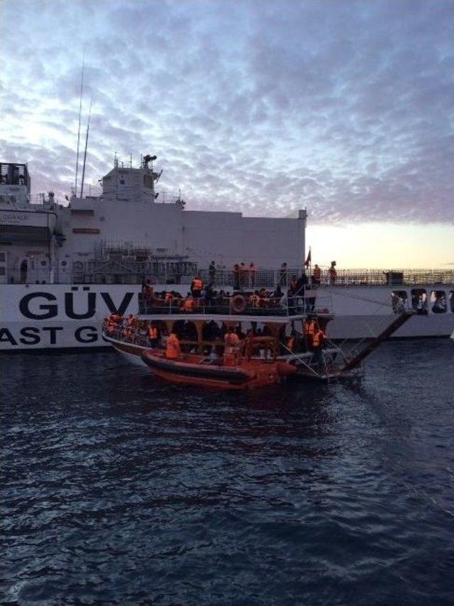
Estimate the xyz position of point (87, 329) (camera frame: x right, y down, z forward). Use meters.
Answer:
(-9.17, 1.73, 33.09)

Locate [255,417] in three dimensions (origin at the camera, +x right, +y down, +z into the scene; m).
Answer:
(0.99, 3.94, 17.27)

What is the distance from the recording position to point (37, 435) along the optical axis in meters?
15.2

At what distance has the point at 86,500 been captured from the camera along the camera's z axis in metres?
10.7

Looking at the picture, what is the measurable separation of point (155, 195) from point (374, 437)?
34687mm

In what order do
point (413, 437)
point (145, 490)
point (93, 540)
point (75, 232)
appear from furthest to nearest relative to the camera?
point (75, 232), point (413, 437), point (145, 490), point (93, 540)

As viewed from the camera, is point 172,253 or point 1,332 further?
point 172,253

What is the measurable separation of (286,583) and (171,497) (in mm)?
3649

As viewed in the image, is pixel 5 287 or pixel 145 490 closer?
pixel 145 490

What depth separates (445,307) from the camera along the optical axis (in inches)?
1652

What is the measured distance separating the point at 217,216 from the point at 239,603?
3696 centimetres

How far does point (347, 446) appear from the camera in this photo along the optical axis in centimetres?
1419

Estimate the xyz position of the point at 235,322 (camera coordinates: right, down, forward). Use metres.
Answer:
(0.41, 0.97, 25.52)

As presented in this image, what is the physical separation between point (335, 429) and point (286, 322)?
751 centimetres

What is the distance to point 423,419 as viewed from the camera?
1691 cm

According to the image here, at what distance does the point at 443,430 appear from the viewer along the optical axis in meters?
15.6

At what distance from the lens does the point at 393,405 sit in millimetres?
18969

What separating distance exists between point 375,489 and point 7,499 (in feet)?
26.2

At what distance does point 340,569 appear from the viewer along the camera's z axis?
8289 mm

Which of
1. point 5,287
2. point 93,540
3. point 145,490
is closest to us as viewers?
point 93,540

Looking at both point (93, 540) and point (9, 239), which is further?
point (9, 239)

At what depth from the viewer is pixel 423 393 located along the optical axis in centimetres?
2100

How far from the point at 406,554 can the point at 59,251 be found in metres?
34.5
